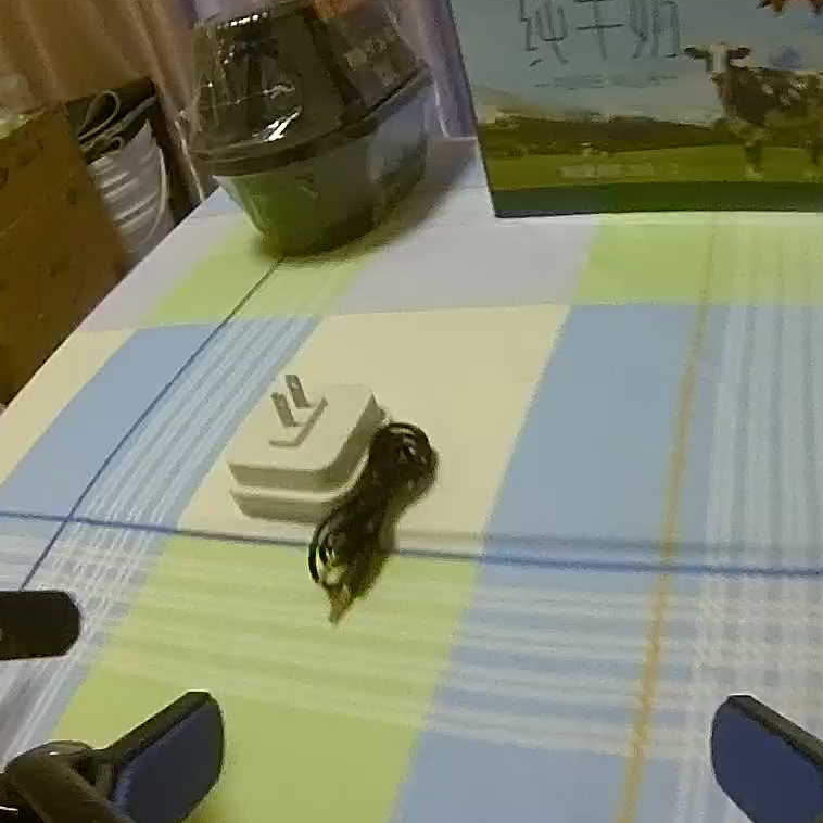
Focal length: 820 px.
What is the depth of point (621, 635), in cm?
26.9
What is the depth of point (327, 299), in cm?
48.0
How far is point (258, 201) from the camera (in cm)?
49.3
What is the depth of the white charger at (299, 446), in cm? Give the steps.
True size: about 6.3 cm
Opposite edges: (264, 517), (329, 387)
Size in pixels = sqrt((329 - 264)^2 + (517 - 387)^2) = 145 px
Depth = focal length * true size / size in pixels = 820 * 6.3 / 145 = 35.6 cm
